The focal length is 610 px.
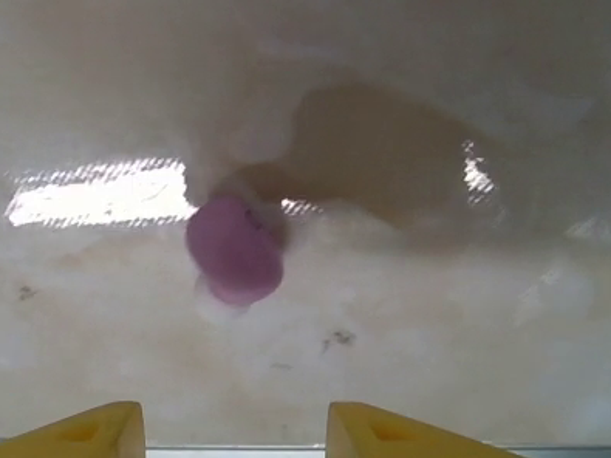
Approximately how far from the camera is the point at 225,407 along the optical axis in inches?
5.75

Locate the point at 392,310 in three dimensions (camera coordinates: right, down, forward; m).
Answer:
(0.018, 0.017, 0.130)

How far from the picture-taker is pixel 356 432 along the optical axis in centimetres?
8.1

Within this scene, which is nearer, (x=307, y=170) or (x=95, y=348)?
(x=307, y=170)

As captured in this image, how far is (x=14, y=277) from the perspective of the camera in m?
0.13

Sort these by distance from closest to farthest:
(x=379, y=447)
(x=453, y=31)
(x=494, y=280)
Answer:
(x=379, y=447) < (x=453, y=31) < (x=494, y=280)

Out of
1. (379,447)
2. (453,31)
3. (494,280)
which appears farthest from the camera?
(494,280)

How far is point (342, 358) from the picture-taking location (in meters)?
0.14

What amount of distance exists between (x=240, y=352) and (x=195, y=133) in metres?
0.05

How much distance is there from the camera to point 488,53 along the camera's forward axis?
105mm

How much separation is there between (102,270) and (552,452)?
0.11 meters

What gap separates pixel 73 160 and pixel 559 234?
0.10m

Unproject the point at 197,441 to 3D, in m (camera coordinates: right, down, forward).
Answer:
(-0.027, 0.053, 0.152)

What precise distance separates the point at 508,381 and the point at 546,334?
0.01 m

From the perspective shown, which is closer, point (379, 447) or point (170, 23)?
point (379, 447)

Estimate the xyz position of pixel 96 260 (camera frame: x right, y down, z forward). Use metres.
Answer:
(-0.046, 0.007, 0.129)

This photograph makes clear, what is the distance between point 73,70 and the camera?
11.0 cm

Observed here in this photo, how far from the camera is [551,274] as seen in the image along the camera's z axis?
0.406 feet

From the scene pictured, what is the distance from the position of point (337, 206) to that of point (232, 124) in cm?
2.6

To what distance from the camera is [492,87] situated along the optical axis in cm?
10.7

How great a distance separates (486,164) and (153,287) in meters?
0.07

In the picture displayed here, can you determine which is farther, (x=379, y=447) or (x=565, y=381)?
(x=565, y=381)

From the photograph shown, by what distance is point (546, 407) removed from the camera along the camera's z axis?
0.14 m
